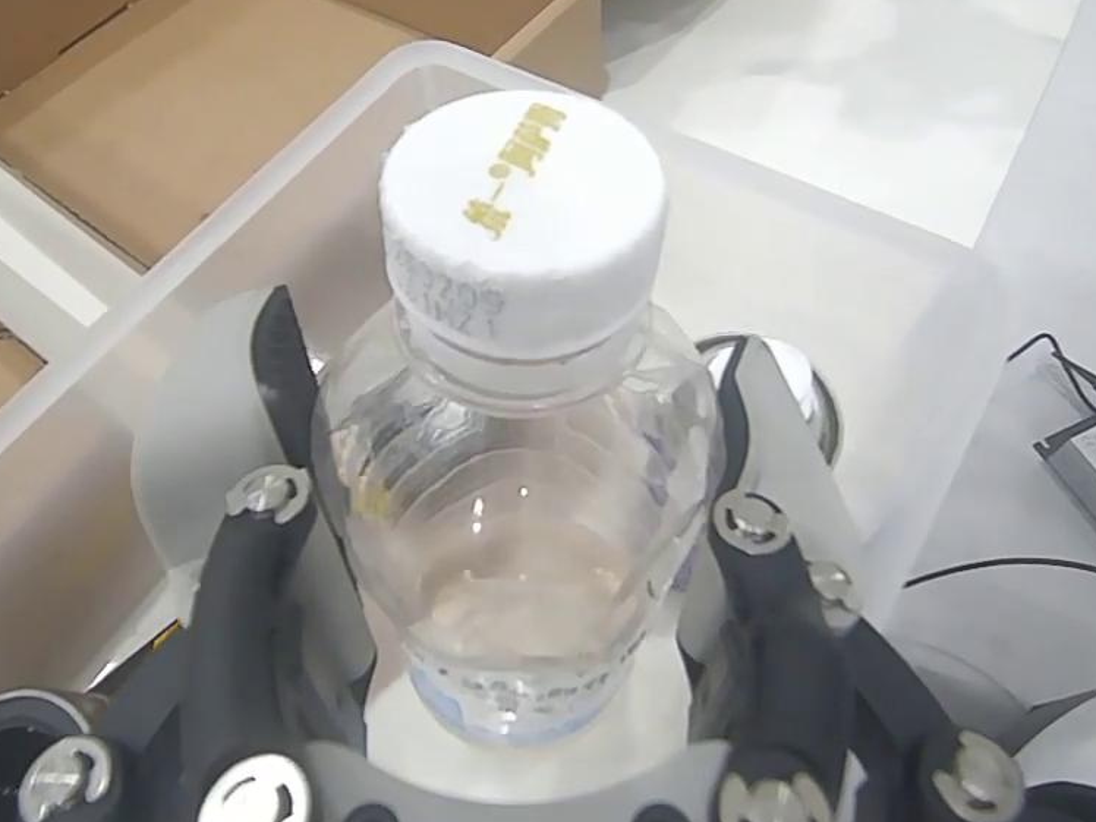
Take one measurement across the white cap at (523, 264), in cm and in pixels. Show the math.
True size: about 3.9 cm
Edge pixels: (523, 90), (523, 400)
Apparent size = 400 - 90 = 310 px
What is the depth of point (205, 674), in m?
0.075
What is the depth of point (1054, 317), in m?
1.046
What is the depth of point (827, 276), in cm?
20.2
